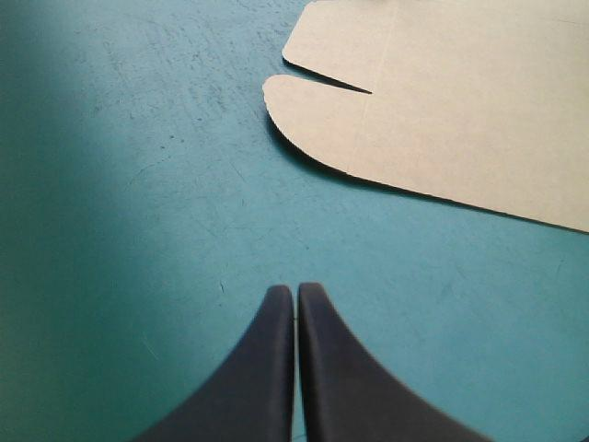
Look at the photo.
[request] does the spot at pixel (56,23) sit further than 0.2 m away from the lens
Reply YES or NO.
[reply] YES
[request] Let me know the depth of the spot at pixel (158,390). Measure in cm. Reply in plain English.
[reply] The spot at pixel (158,390) lies at roughly 26.0 cm from the camera.
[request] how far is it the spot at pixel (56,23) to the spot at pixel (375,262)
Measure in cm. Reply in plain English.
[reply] The Euclidean distance from the spot at pixel (56,23) to the spot at pixel (375,262) measures 42.9 cm.
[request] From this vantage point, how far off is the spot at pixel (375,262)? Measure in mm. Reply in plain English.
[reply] Looking through the camera, the spot at pixel (375,262) is about 309 mm away.
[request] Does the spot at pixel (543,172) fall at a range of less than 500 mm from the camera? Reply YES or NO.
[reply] YES
